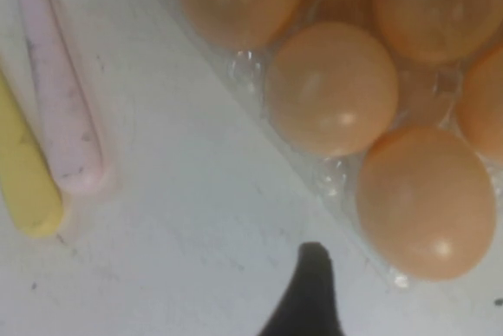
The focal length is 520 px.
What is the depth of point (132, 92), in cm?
23.1
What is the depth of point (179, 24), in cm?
22.6
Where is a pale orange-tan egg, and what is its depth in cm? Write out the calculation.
Position in the image: (427, 200)
Edges: (426, 128), (426, 279)
Apparent span = 279 − 128 = 151 px
Real span ≈ 4.9 cm
Depth = focal length × real span / apparent span = 520 × 4.9 / 151 = 16.9 cm
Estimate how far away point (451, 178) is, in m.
0.162
